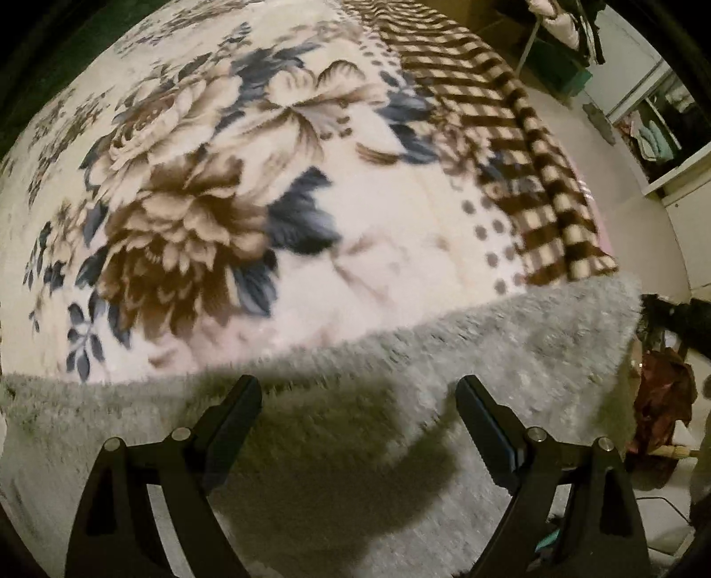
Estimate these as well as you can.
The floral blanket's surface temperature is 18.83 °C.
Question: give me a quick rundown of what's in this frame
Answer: A wrist camera view shows two black gripper fingers over a fuzzy grey fabric, with a floral blanket with a brown checkered border behind it and a cluttered floor area off to the right.

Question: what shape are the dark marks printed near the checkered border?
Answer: They are small round dots.

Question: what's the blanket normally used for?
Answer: Keeping warm in bed

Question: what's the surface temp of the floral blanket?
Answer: The floral blanket's surface temperature is 18.83 °C.

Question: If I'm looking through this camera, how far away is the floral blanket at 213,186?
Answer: Around 16.1 centimetres

